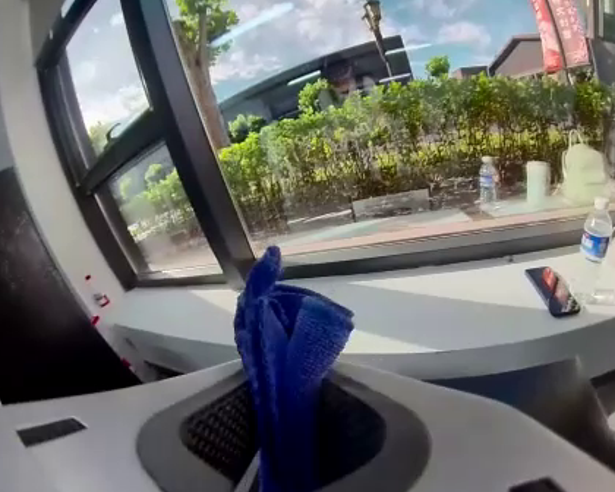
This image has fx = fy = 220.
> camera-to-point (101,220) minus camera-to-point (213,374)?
35.4 inches
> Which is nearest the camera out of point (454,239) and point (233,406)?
Point (233,406)
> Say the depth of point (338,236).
29.7 inches
